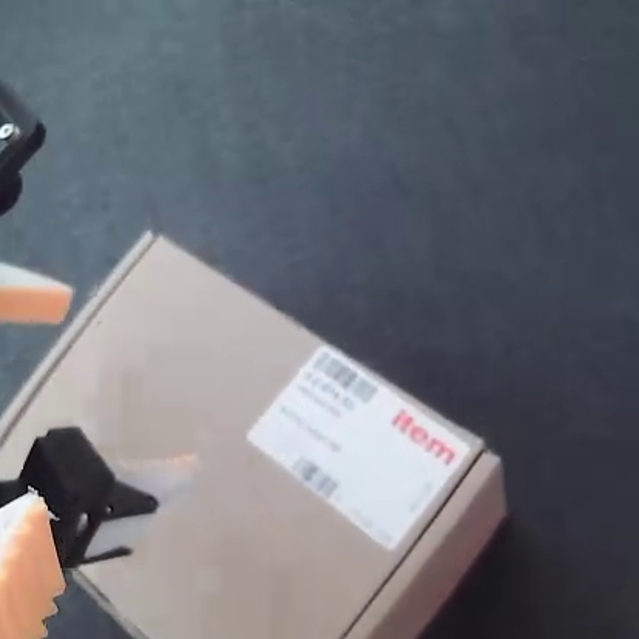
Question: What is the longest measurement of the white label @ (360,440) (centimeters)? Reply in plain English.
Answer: 7 centimeters end to end.

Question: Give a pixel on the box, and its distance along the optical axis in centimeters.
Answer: (269,511), 29 centimeters

